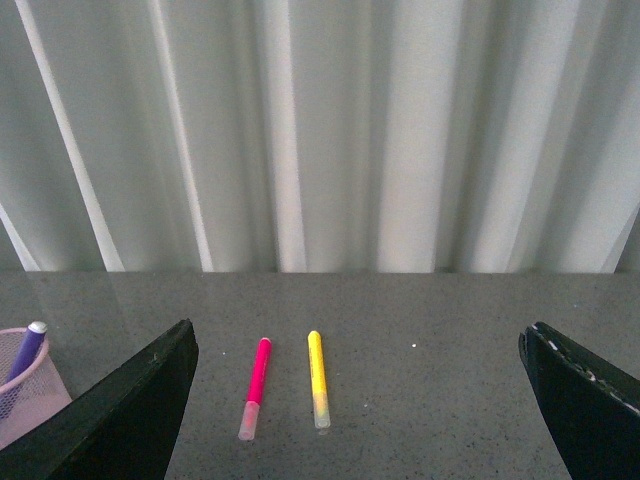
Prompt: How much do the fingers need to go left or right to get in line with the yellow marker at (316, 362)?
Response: left: 1.4 cm

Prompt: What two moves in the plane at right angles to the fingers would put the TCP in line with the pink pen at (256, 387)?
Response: left: 7.9 cm / down: 28.3 cm

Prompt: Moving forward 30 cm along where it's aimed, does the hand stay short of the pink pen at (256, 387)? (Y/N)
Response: N

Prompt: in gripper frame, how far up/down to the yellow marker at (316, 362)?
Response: down: 28.2 cm

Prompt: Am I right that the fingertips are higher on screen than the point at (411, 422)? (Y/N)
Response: Y

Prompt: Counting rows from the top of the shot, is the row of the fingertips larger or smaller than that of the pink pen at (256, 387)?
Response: smaller

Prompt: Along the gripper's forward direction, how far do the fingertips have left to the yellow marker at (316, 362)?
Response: 25.8 cm

